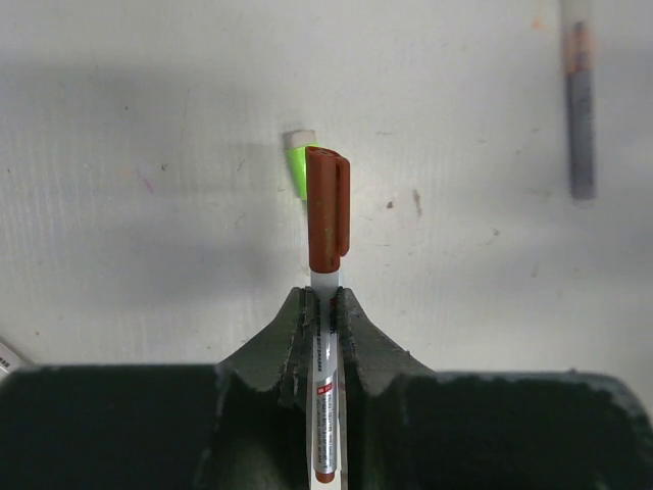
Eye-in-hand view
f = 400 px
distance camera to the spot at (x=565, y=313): 26.5cm.
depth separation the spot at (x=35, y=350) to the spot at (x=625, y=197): 9.3cm.
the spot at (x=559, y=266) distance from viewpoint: 25.5cm.
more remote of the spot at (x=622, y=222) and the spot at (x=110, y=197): The spot at (x=622, y=222).
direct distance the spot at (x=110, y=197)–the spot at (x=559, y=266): 25.8cm.
